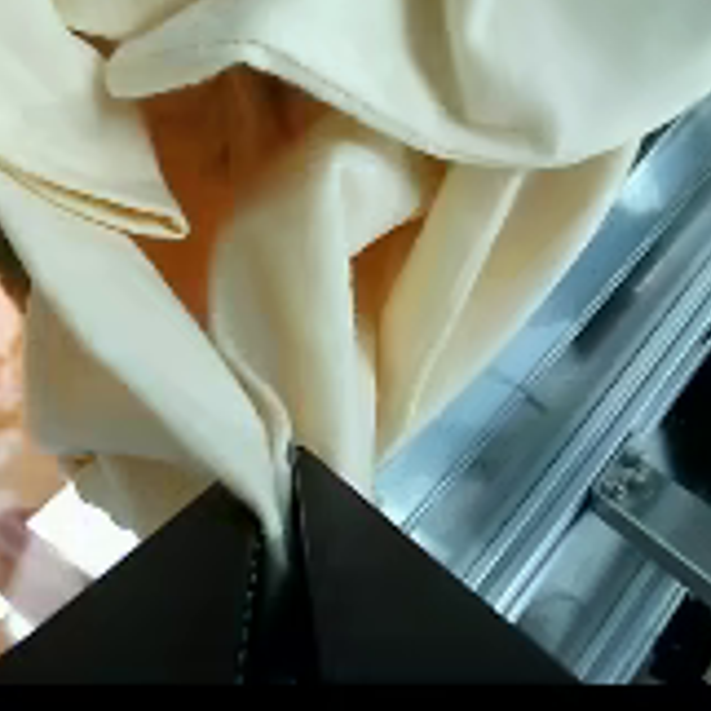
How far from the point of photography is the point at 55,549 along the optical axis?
27.8cm

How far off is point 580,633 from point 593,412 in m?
0.114

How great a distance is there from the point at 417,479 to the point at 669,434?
6.85 inches

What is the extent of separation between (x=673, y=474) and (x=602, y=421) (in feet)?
0.272

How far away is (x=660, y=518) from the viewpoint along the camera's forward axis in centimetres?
45.2

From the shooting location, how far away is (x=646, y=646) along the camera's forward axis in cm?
56.7

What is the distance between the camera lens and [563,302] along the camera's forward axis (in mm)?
445

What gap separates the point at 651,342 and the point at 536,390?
0.283ft

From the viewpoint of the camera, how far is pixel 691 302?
0.516 metres

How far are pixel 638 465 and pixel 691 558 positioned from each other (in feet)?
0.185

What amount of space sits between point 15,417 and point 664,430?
0.341 metres

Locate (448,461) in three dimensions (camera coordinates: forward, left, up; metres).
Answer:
(0.408, -0.035, -0.040)

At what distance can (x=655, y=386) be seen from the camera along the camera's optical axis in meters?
0.492

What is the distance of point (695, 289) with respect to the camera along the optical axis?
1.702 feet

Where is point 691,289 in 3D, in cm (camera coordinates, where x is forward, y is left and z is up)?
(51.8, -15.9, 3.2)

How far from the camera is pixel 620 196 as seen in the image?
46.2 centimetres

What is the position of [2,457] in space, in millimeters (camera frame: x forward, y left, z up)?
(260, 88, -26)

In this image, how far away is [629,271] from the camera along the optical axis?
1.572 ft
